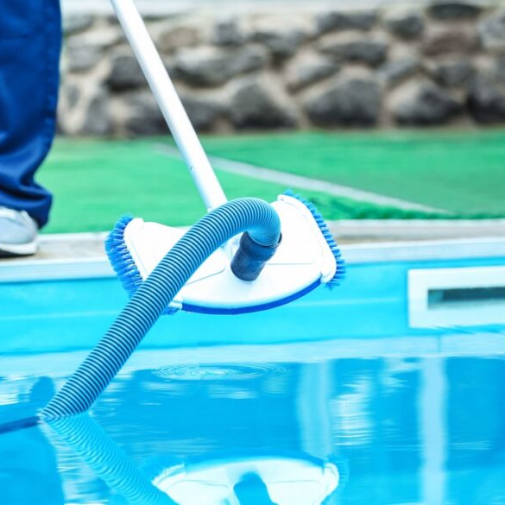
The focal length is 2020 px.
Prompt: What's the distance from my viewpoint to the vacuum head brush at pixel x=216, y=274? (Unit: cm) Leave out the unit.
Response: 282.6

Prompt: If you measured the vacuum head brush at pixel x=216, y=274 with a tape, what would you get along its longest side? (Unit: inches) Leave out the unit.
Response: 12.8

